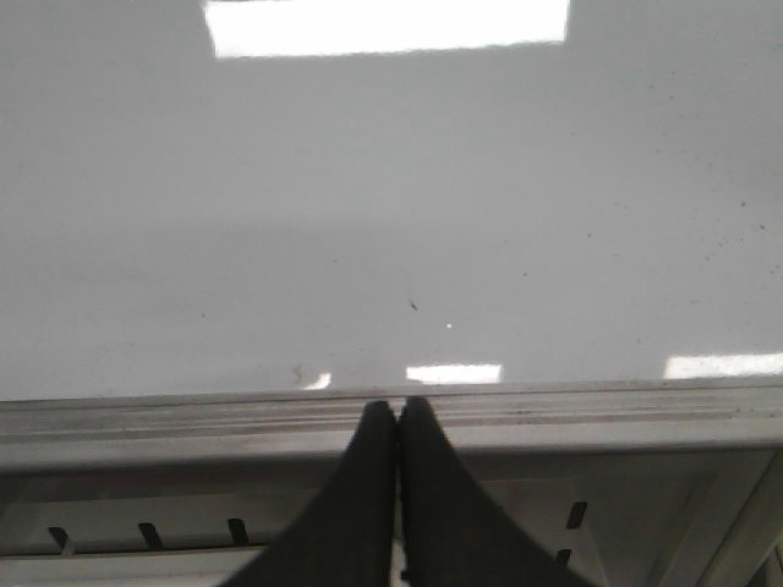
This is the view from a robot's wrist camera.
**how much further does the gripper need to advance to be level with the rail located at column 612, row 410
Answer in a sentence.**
Projected onto the approach axis, the distance from the fingertips to the rail located at column 612, row 410 comes to 0.051 m.

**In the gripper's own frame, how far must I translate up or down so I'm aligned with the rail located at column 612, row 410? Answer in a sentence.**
The up/down move of the end effector in its own frame that lines it up with the rail located at column 612, row 410 is 0.025 m down.

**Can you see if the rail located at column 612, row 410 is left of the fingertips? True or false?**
False.

